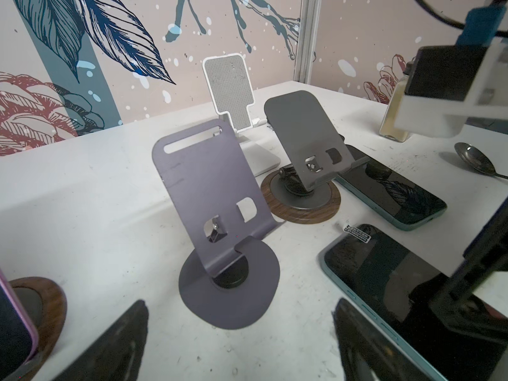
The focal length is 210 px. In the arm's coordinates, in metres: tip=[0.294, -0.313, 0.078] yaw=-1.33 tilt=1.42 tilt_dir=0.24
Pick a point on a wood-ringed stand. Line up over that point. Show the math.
Wood-ringed stand: pixel (50, 296)
Where the gripper would land: (241, 367)
Gap right in the image ≈ -0.148 m
Gap up in the image ≈ 0.042 m
Image right, in the arm's axes = (cos(yaw), sin(yaw)) = (cos(-1.33), sin(-1.33)) = (0.238, -0.971)
Image up, in the arm's axes = (-sin(yaw), cos(yaw)) = (0.971, 0.238)
Move = gap right * image right + gap up * image up = -0.148 * (0.238, -0.971) + 0.042 * (0.971, 0.238) = (0.006, 0.154) m
Goal = tip + move = (0.294, -0.313) + (0.006, 0.154) = (0.300, -0.159) m
Distance to move = sqrt(0.006^2 + 0.154^2) = 0.154 m
Lined up before the move (within 0.02 m)? 0.154 >= 0.02, so no
